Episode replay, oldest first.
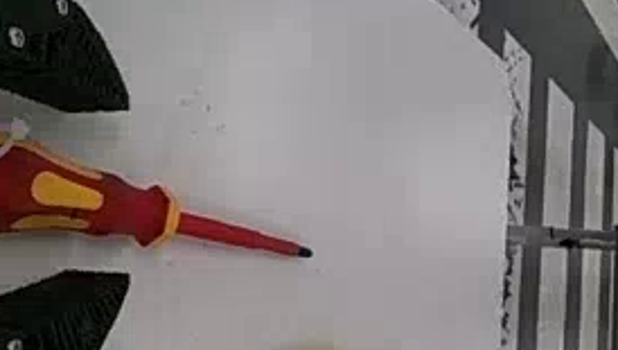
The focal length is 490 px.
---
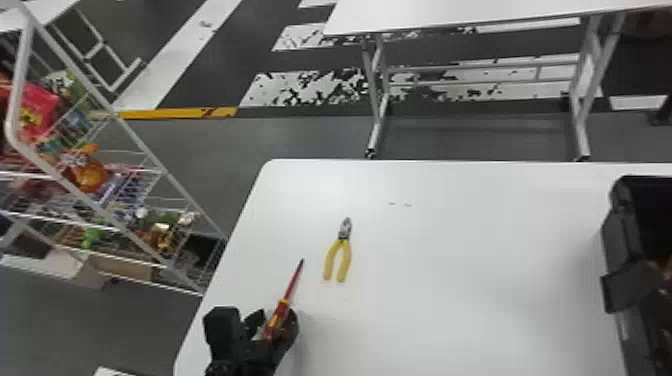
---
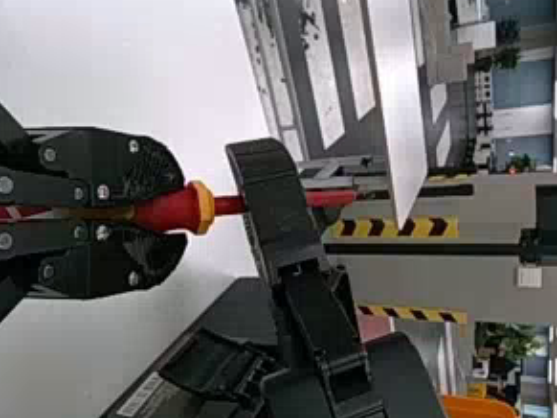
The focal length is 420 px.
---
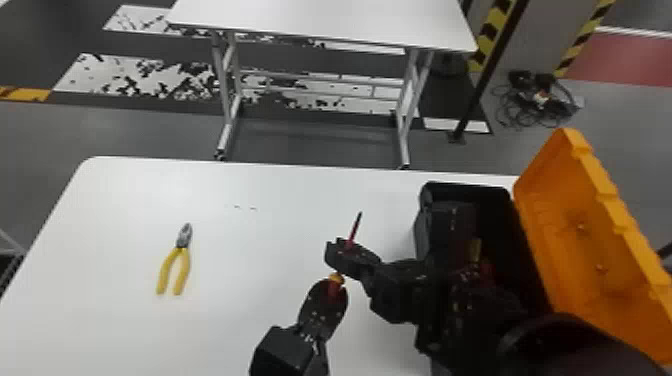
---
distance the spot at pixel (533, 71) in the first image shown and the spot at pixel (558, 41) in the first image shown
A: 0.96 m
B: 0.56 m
B: 0.56 m

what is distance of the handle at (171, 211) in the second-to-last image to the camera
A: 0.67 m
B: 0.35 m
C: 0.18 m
C: 0.18 m

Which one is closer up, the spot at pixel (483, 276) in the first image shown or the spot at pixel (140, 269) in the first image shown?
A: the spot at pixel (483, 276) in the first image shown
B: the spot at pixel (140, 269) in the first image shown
B: the spot at pixel (140, 269) in the first image shown

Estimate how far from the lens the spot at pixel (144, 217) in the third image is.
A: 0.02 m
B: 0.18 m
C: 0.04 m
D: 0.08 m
B: 0.18 m

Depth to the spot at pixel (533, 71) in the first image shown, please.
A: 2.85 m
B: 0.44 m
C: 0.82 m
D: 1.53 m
A: 2.85 m

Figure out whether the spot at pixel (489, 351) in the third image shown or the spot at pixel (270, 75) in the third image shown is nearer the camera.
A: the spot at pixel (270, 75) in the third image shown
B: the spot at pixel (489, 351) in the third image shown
A: the spot at pixel (270, 75) in the third image shown

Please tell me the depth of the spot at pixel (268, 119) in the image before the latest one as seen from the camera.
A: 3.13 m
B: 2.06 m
B: 2.06 m

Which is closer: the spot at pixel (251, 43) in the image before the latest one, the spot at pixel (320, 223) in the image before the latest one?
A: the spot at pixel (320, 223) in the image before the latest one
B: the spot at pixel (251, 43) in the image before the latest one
B: the spot at pixel (251, 43) in the image before the latest one

